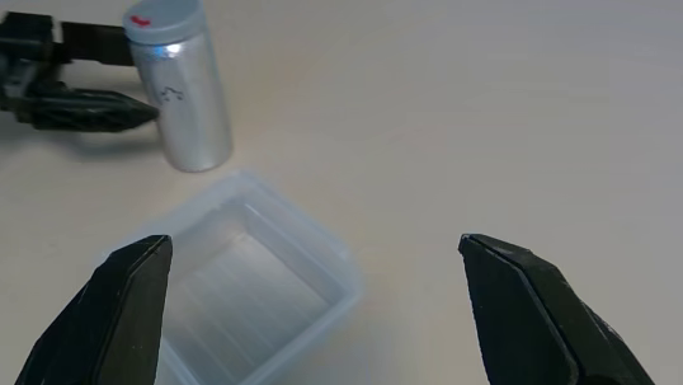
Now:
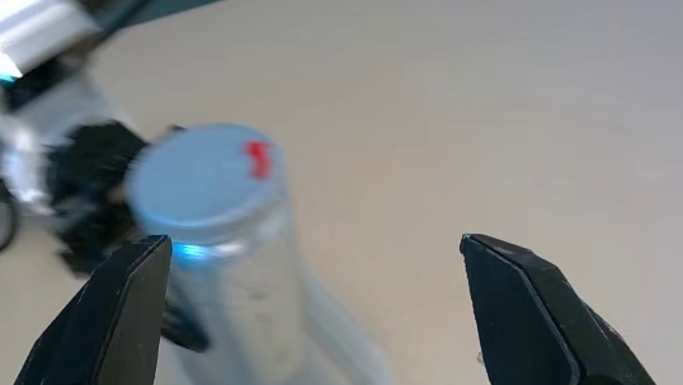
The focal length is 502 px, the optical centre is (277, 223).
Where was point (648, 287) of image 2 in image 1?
[637, 174]
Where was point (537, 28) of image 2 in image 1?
out of view
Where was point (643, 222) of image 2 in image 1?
[626, 105]
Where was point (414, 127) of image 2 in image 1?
[364, 34]
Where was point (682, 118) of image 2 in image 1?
out of view
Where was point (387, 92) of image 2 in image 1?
[333, 0]
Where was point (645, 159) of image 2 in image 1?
[623, 36]
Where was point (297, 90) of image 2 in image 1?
[232, 11]
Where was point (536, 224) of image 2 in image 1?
[507, 121]
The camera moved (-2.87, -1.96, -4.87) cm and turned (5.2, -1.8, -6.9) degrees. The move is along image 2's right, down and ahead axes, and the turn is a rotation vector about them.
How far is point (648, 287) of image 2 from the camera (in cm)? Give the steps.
Same point in image 1: (637, 174)
Lens distortion: small
Without the rotation = (637, 174) rotated by (-5.2, 1.8, 6.9) degrees = (662, 264)
Shift in y = 264 − 287 = -23 px
Pixels from centre = 264 − 223 = 41 px
Depth = (focal length × move down − pixels from centre × move ahead) / shift = (502 × (-1.96) − 41 × (-4.87)) / (-23) = (-983.92 − (-199.67)) / (-23) = -784.25 / (-23) = 34.1 cm
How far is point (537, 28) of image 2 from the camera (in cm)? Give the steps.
Same point in image 1: out of view, so can't triangulate
Estimated depth ≈ 63.0 cm
